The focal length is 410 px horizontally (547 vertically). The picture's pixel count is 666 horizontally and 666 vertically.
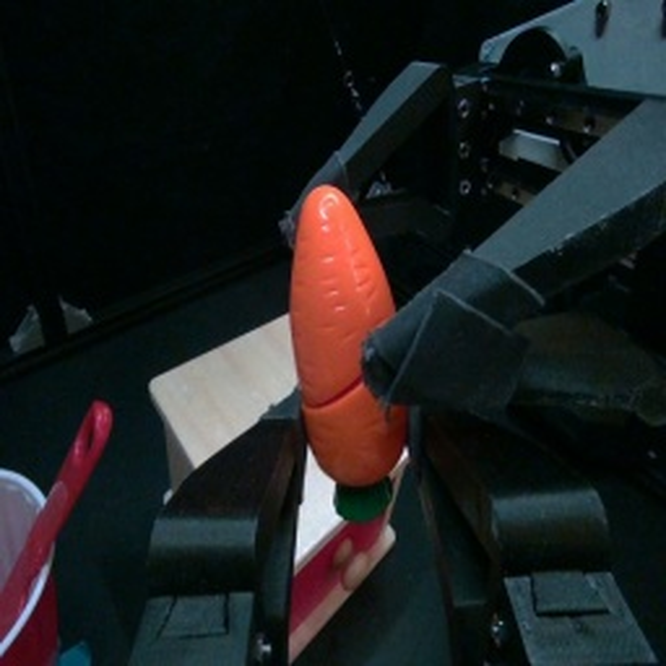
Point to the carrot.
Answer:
(347, 326)

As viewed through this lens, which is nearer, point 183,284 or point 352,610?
point 352,610

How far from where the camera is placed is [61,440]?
1.309 feet

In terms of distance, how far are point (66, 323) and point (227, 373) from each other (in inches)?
10.95

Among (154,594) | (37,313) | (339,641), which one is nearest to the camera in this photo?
(154,594)

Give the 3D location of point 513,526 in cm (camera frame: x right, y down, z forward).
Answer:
(3.2, 2.5, 7.2)

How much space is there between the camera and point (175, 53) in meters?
0.463

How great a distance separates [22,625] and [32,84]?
37.8 centimetres

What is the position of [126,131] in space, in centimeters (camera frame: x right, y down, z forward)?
(-23.6, -17.4, 45.9)

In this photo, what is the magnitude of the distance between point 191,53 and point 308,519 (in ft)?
1.407

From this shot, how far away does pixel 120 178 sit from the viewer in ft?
1.544

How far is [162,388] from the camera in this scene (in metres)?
0.292

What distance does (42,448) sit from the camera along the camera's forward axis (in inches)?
15.37

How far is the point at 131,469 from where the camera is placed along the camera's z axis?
0.391 meters

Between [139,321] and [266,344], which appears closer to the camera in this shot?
[266,344]

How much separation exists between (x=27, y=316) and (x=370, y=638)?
439mm

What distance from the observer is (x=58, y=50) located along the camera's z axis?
1.299 feet

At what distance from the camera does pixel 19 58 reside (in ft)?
1.248
